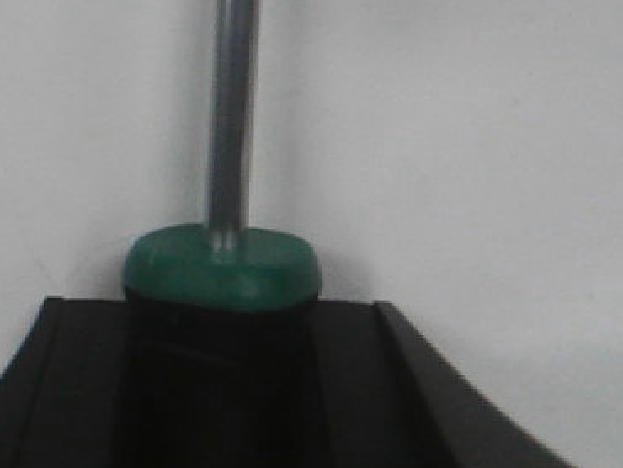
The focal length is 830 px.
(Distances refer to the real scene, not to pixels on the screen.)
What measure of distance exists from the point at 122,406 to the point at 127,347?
11 millimetres

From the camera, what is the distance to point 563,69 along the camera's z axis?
0.423 ft

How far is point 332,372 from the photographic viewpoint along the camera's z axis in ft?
0.330

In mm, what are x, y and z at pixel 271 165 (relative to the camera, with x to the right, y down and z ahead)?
(-6, -10, 128)

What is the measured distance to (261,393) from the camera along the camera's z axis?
0.106 meters

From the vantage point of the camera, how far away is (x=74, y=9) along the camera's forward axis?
119 millimetres

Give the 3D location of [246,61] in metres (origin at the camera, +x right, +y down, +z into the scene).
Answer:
(-0.009, -0.023, 0.110)

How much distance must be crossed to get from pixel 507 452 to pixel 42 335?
0.183ft

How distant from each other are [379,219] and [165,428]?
0.047m

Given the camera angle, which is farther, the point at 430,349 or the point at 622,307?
the point at 622,307

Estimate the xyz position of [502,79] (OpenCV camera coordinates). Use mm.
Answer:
(29, -23, 128)

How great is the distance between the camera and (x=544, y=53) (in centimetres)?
12.8

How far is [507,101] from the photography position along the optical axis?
0.424 ft

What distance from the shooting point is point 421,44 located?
0.412 ft

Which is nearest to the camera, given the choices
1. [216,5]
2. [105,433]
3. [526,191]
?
[105,433]

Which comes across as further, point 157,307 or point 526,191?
point 526,191

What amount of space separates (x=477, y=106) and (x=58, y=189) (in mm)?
65

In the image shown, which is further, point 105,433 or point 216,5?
point 216,5

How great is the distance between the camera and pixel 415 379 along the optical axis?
9.6 cm

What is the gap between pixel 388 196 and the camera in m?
0.131

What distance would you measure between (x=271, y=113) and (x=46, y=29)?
0.036 metres

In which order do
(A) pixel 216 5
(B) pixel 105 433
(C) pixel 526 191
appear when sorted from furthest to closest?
(C) pixel 526 191 → (A) pixel 216 5 → (B) pixel 105 433
